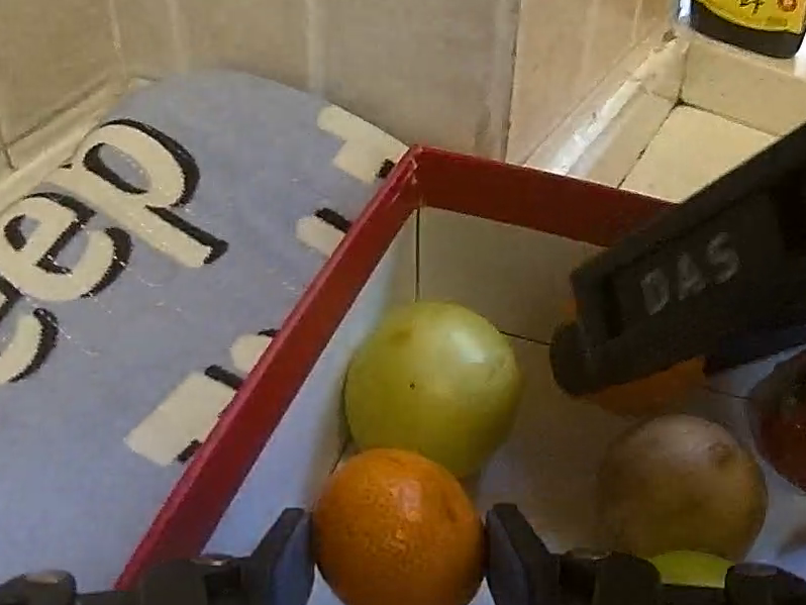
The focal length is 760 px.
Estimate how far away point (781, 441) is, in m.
0.19
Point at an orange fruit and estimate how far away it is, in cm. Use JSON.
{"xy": [398, 536], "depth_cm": 12.9}
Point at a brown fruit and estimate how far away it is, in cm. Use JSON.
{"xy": [679, 482], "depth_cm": 16.8}
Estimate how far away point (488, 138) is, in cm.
24.8
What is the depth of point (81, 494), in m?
0.20
